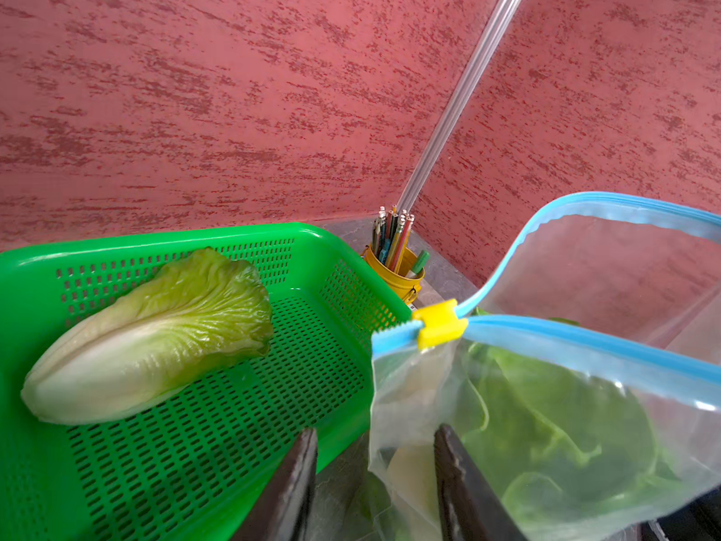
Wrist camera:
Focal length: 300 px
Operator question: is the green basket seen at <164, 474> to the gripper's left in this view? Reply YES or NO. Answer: YES.
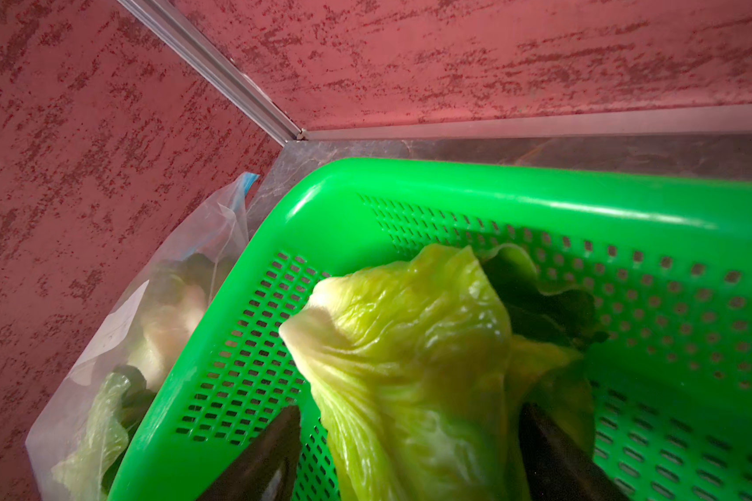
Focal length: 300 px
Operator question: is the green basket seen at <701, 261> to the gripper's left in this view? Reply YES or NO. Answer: NO.
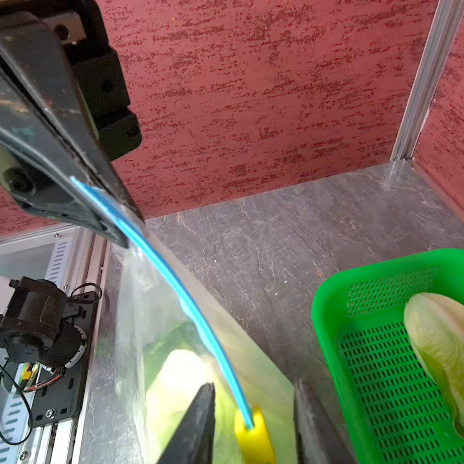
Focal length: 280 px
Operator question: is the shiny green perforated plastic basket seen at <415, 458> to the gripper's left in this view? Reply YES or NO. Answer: NO.
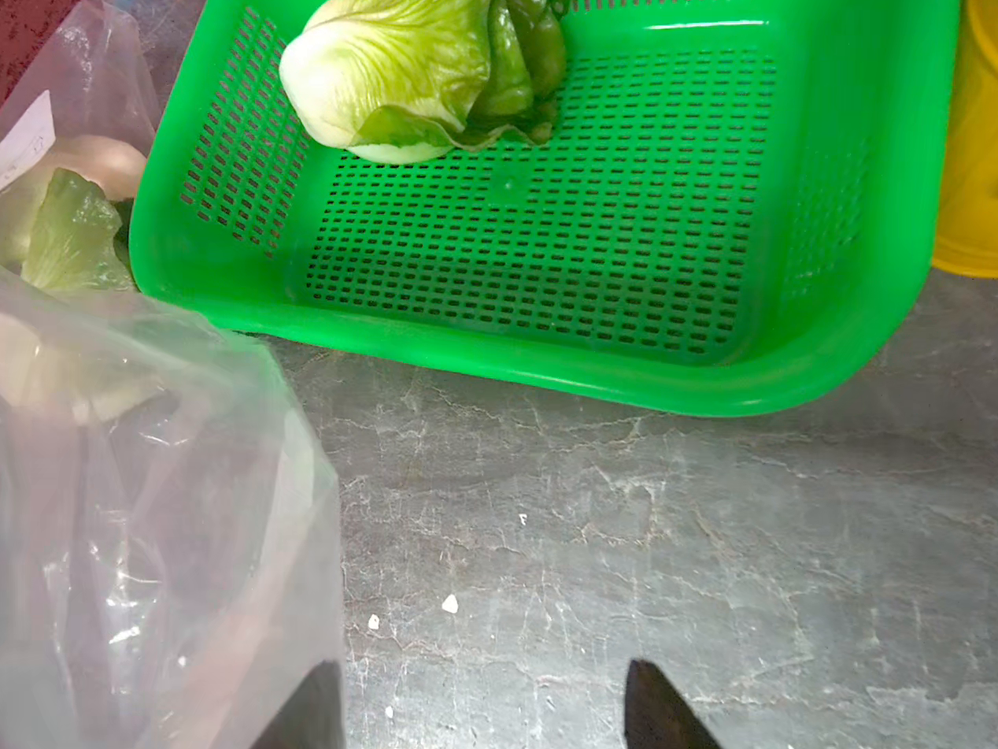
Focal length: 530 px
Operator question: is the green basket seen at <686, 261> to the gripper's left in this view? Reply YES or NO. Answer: NO.
